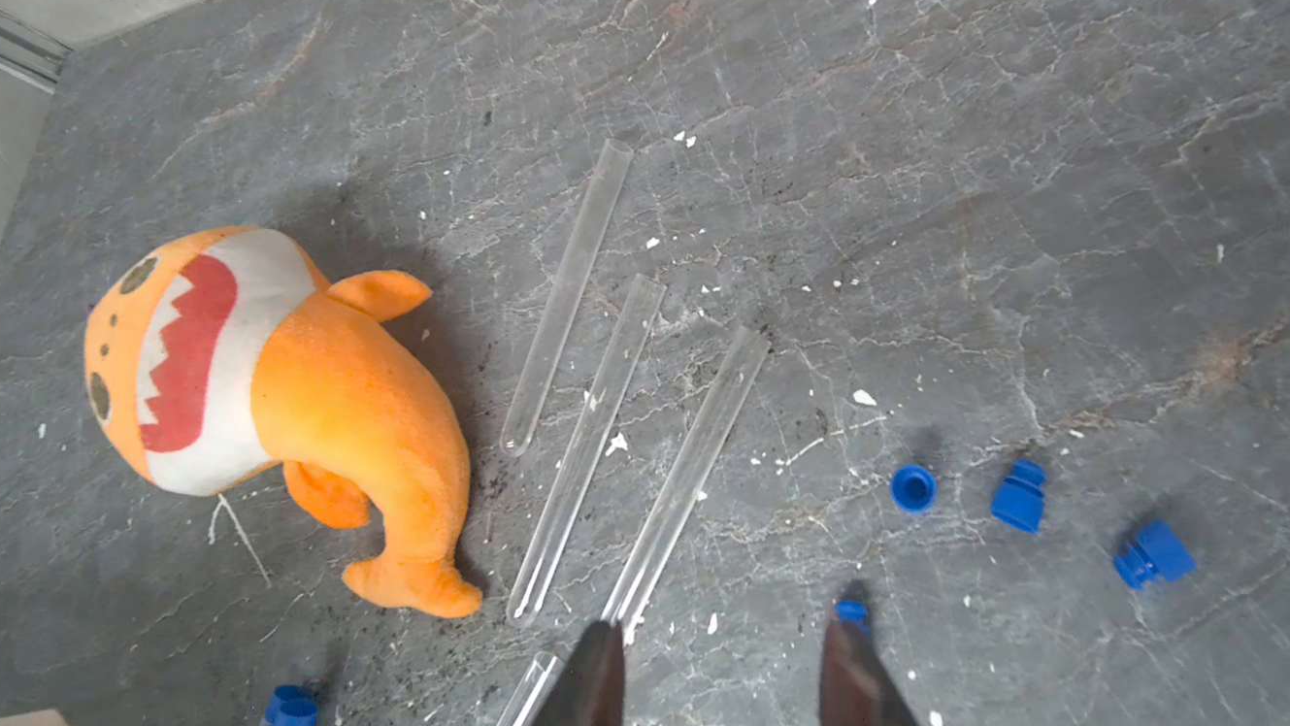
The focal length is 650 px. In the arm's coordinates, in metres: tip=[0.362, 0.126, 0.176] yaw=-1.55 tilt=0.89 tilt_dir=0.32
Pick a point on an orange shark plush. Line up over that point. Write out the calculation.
Orange shark plush: at (248, 366)
Going straight down, the gripper lands at: (883, 590)
Offset right in the picture ≈ -0.253 m
Offset up in the picture ≈ 0.080 m
Picture right, in the arm's axes = (cos(yaw), sin(yaw)) = (cos(-1.55), sin(-1.55)) = (0.021, -1.000)
Picture up, in the arm's axes = (-sin(yaw), cos(yaw)) = (1.000, 0.021)
Move = offset right × picture right + offset up × picture up = -0.253 × (0.021, -1.000) + 0.080 × (1.000, 0.021) = (0.075, 0.255) m
New position = tip + move = (0.362, 0.126) + (0.075, 0.255) = (0.437, 0.381) m
Distance to move = √(0.075² + 0.255²) = 0.266 m
Lined up before the move (within 0.02 m)? 0.266 ≥ 0.02, so no
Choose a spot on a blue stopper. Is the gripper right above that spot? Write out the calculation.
Blue stopper: at (1017, 504)
Going straight down, the gripper lands at: (883, 590)
Offset right in the picture ≈ 0.049 m
Offset up in the picture ≈ 0.027 m
Picture right, in the arm's axes = (cos(yaw), sin(yaw)) = (cos(-1.55), sin(-1.55)) = (0.021, -1.000)
Picture up, in the arm's axes = (-sin(yaw), cos(yaw)) = (1.000, 0.021)
Move = offset right × picture right + offset up × picture up = 0.049 × (0.021, -1.000) + 0.027 × (1.000, 0.021) = (0.028, -0.048) m
New position = tip + move = (0.362, 0.126) + (0.028, -0.048) = (0.390, 0.078) m
Distance to move = √(0.028² + (-0.048)²) = 0.056 m
Lined up (within 0.02 m)? 0.056 ≥ 0.02, so no
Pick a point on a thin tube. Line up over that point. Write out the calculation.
Thin tube: at (616, 156)
Going straight down, the gripper lands at: (883, 590)
Offset right in the picture ≈ -0.119 m
Offset up in the picture ≈ 0.189 m
Picture right, in the arm's axes = (cos(yaw), sin(yaw)) = (cos(-1.55), sin(-1.55)) = (0.021, -1.000)
Picture up, in the arm's axes = (-sin(yaw), cos(yaw)) = (1.000, 0.021)
Move = offset right × picture right + offset up × picture up = -0.119 × (0.021, -1.000) + 0.189 × (1.000, 0.021) = (0.187, 0.123) m
New position = tip + move = (0.362, 0.126) + (0.187, 0.123) = (0.549, 0.249) m
Distance to move = √(0.187² + 0.123²) = 0.224 m
Lined up before the move (within 0.02 m)? 0.224 ≥ 0.02, so no
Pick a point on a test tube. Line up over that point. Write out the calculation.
Test tube: at (745, 350)
Going straight down, the gripper lands at: (883, 590)
Offset right in the picture ≈ -0.049 m
Offset up in the picture ≈ 0.086 m
Picture right, in the arm's axes = (cos(yaw), sin(yaw)) = (cos(-1.55), sin(-1.55)) = (0.021, -1.000)
Picture up, in the arm's axes = (-sin(yaw), cos(yaw)) = (1.000, 0.021)
Move = offset right × picture right + offset up × picture up = -0.049 × (0.021, -1.000) + 0.086 × (1.000, 0.021) = (0.085, 0.051) m
New position = tip + move = (0.362, 0.126) + (0.085, 0.051) = (0.447, 0.177) m
Distance to move = √(0.085² + 0.051²) = 0.099 m
Lined up before the move (within 0.02 m)? 0.099 ≥ 0.02, so no
